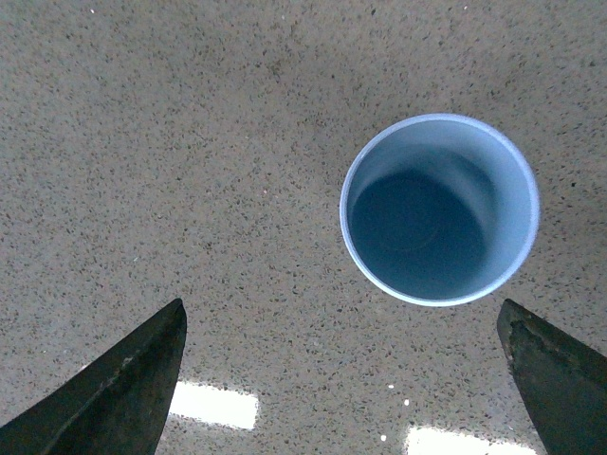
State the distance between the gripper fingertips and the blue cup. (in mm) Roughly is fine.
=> From the fingertips, the distance to the blue cup comes to 172 mm.
